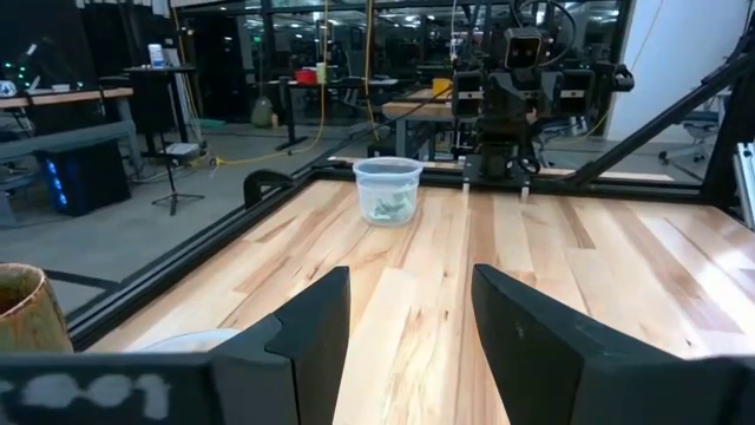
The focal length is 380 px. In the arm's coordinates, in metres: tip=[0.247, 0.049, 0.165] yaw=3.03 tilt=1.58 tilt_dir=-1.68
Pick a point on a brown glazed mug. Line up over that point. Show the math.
Brown glazed mug: pixel (32, 322)
Where the gripper would land: below the image
Gap right in the image ≈ -0.211 m
Gap up in the image ≈ 0.088 m
Image right, in the arm's axes = (cos(yaw), sin(yaw)) = (cos(3.03), sin(3.03)) = (-0.994, 0.111)
Image up, in the arm's axes = (-sin(yaw), cos(yaw)) = (-0.111, -0.994)
Move = gap right · image right + gap up · image up = -0.211 · (-0.994, 0.111) + 0.088 · (-0.111, -0.994) = (0.200, -0.111) m
Target = tip + move = (0.247, 0.049) + (0.200, -0.111) = (0.447, -0.062) m
Length of the move = √(0.200² + (-0.111)²) = 0.229 m
Lined up to begin with (within 0.02 m)? 0.229 ≥ 0.02, so no
